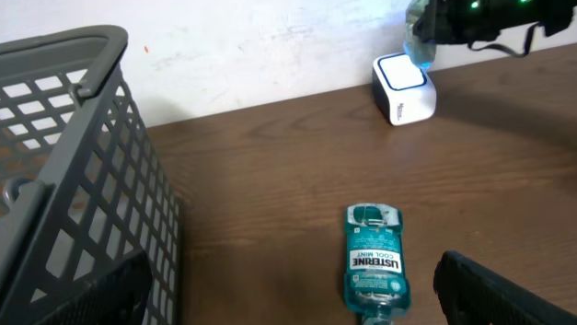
Q: Less than 0.56m from the camera: is that where the spot at pixel column 421, row 49 is?
Options: No | Yes
A: Yes
Q: Depth estimate for the spot at pixel column 369, row 307, please.
Options: 0.594m | 1.117m | 0.316m
A: 0.316m
Q: Need the farther of the spot at pixel column 364, row 141 and the spot at pixel column 134, row 92 from the camera.
Options: the spot at pixel column 134, row 92 | the spot at pixel column 364, row 141
A: the spot at pixel column 134, row 92
